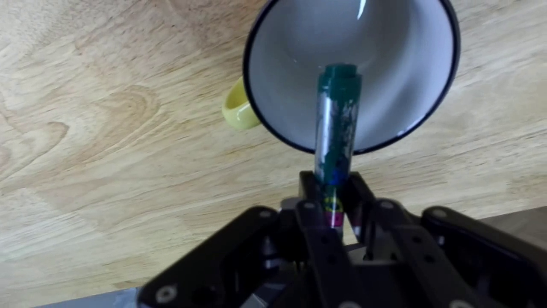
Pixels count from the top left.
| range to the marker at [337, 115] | 5.6 inches |
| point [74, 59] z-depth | 9.5 inches |
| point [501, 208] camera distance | 12.8 inches |
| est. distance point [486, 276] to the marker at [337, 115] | 3.2 inches |
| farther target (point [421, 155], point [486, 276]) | Point [421, 155] |
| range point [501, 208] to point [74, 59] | 16.4 inches |
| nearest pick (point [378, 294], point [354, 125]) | Point [378, 294] |
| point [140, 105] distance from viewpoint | 10.4 inches |
